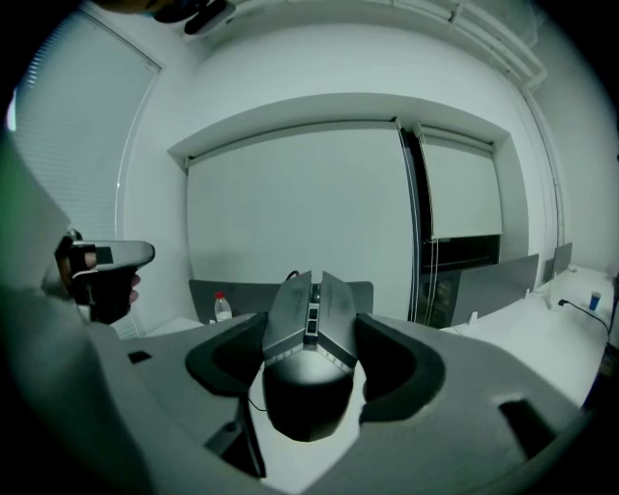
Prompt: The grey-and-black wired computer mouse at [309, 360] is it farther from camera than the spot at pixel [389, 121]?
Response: no

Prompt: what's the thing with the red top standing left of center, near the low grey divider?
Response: it's a clear plastic bottle with a red cap.

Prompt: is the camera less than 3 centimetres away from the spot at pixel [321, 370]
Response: no

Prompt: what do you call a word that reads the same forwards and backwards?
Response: a word like that is called a palindrome.

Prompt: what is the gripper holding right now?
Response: a computer mouse

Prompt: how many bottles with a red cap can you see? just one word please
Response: one

